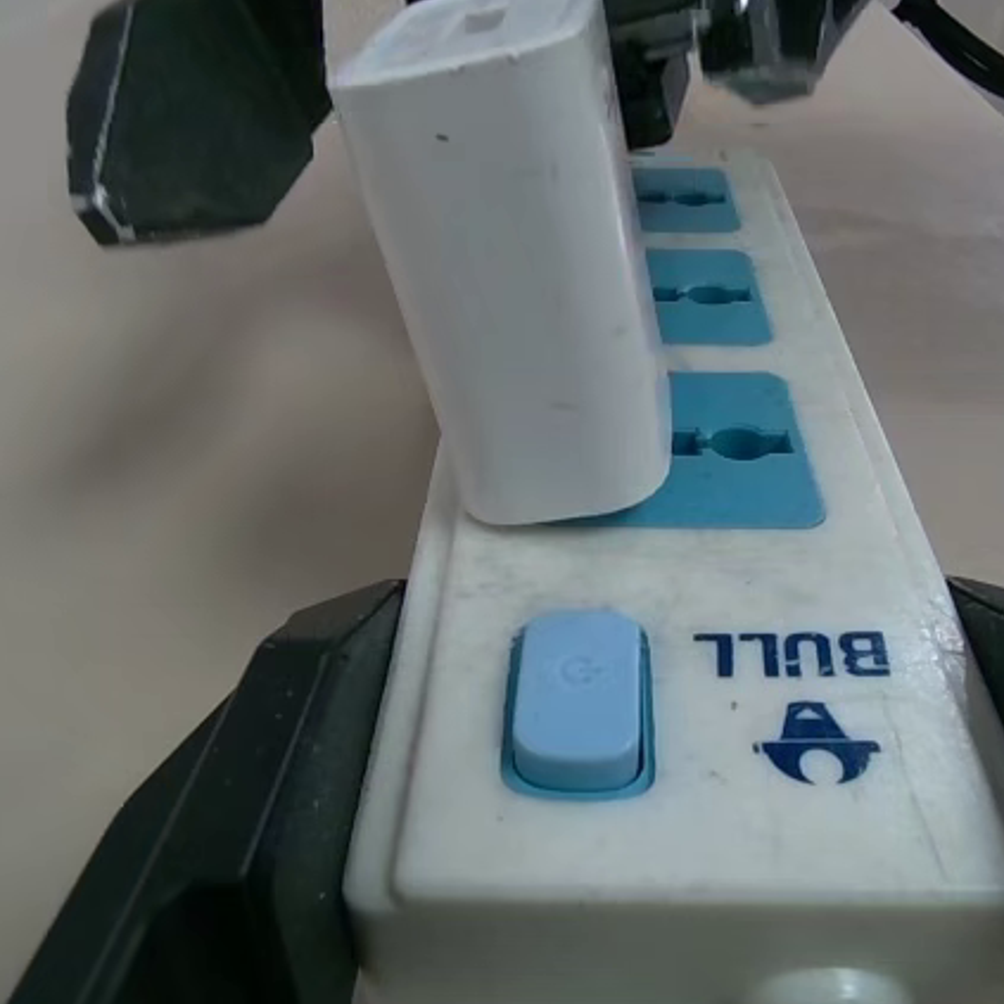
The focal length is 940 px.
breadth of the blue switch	1.2 cm
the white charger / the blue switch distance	3.9 cm
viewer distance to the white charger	8.2 cm
